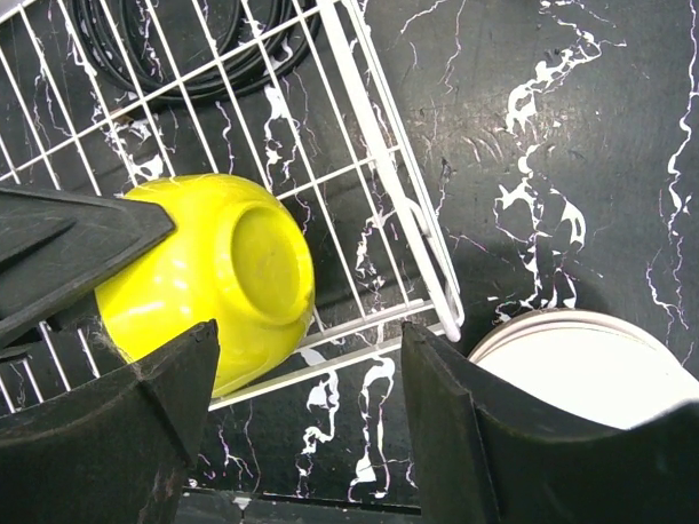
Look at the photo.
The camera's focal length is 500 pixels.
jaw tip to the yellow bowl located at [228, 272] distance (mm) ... 64
